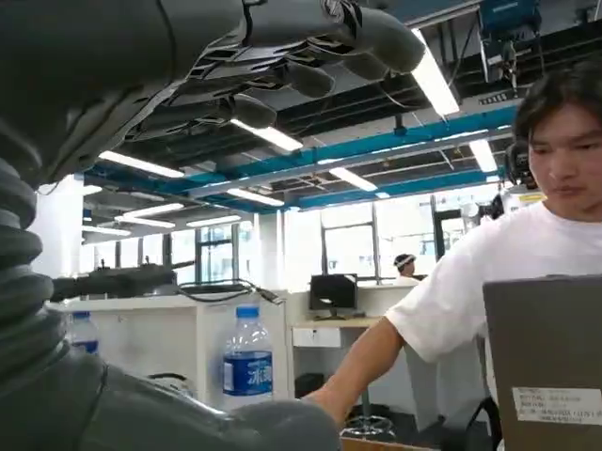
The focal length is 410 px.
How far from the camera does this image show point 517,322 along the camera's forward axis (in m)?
0.310

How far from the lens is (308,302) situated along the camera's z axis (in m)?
2.915

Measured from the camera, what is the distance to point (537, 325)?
30.2cm

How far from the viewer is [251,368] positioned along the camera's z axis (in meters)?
0.484

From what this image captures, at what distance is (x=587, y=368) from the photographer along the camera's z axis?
284 mm

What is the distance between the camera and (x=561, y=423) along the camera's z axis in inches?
11.40

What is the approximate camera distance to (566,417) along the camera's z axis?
288mm

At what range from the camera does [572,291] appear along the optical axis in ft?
0.960
